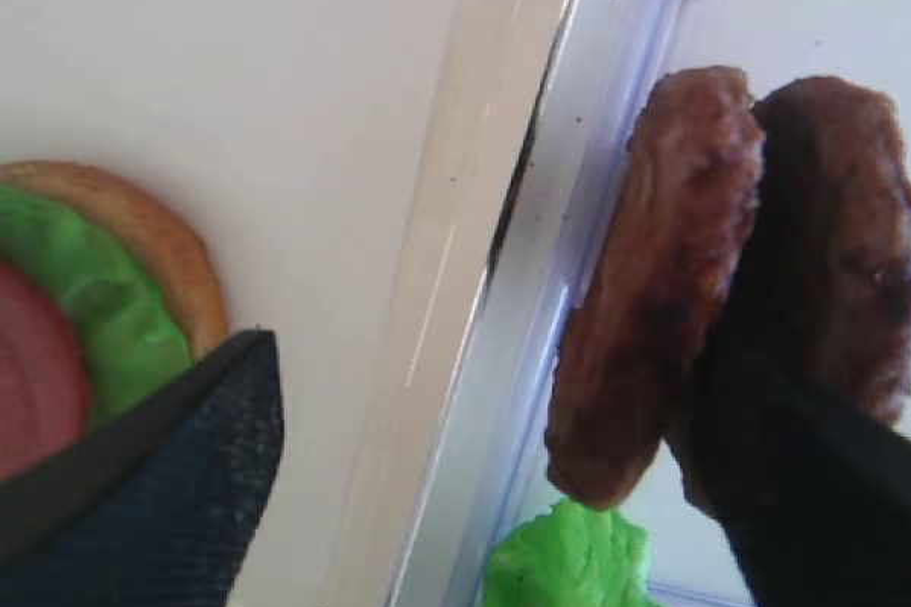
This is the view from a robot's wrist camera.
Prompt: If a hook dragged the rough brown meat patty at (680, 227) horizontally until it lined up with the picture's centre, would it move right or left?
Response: Left.

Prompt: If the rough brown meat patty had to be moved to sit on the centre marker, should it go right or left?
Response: Left.

